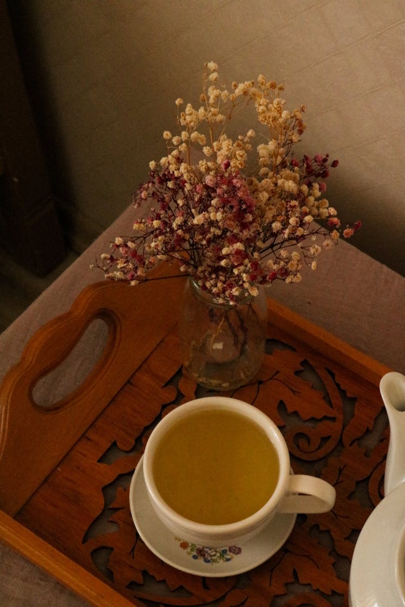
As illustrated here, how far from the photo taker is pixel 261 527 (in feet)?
1.82

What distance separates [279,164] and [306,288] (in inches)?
13.4

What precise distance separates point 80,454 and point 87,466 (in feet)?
0.05

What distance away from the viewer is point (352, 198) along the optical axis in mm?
991

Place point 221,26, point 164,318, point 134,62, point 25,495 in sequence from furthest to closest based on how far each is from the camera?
point 134,62
point 221,26
point 164,318
point 25,495

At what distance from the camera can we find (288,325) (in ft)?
2.48

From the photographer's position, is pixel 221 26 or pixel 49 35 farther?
pixel 49 35

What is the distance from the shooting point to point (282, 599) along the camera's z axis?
23.4 inches

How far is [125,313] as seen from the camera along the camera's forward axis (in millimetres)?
709

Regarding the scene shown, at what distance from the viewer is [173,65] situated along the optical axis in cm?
102

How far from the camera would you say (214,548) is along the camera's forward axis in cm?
59

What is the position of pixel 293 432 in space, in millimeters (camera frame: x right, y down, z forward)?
(98, 140, 691)

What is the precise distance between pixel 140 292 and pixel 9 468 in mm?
231

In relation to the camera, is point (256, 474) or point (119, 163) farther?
point (119, 163)

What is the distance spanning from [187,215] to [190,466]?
226 mm

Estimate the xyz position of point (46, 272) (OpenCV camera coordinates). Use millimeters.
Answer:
(-371, -74, 1519)

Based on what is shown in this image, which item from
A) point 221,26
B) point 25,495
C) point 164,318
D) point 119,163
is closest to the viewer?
point 25,495

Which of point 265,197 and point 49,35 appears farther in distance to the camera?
point 49,35

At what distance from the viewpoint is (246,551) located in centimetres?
59

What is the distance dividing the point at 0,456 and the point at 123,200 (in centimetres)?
85

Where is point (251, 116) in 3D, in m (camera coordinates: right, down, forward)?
(0.08, -0.29, 0.99)

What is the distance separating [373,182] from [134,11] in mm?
455

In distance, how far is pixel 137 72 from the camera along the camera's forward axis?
3.56 feet
